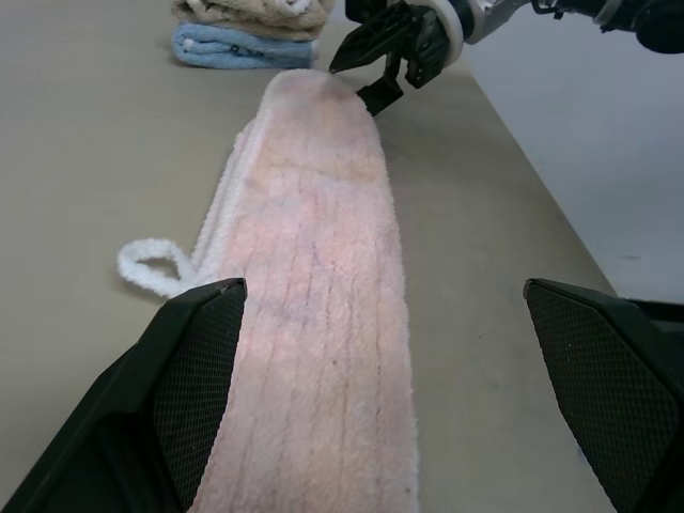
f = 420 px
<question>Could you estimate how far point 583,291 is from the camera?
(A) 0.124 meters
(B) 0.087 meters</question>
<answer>(B)</answer>
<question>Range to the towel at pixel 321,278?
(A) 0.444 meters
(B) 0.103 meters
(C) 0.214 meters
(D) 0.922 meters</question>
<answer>(C)</answer>
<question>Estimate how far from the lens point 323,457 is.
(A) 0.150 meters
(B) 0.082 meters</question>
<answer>(A)</answer>
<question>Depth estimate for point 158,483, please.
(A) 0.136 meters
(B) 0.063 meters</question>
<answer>(B)</answer>
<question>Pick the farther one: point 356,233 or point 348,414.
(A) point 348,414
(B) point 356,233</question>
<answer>(B)</answer>
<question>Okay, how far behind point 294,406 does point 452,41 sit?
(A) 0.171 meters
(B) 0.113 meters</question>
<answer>(A)</answer>
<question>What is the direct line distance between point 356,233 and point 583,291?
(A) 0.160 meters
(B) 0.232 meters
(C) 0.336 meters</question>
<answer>(A)</answer>
